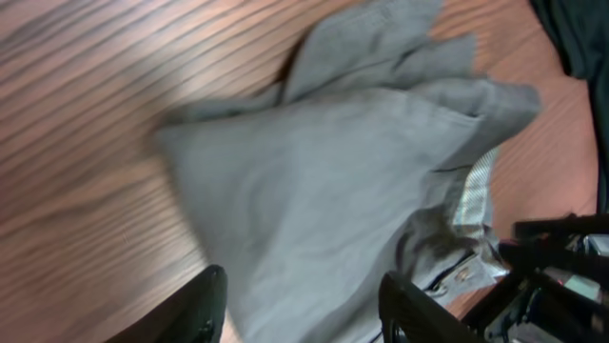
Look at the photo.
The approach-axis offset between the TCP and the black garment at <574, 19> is 306 mm.
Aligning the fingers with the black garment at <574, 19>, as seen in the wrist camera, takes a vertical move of 75 mm up.
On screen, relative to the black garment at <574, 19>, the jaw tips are lower.
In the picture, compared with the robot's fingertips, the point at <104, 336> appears lower.
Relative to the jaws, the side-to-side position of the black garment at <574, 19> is 295 mm right.
